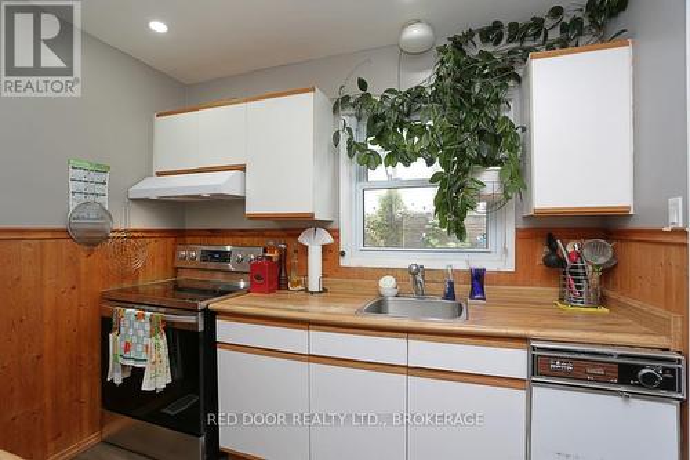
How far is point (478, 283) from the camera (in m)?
1.829
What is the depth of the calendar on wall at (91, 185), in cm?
197.5
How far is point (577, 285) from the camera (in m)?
1.634
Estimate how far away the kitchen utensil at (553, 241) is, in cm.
175.0
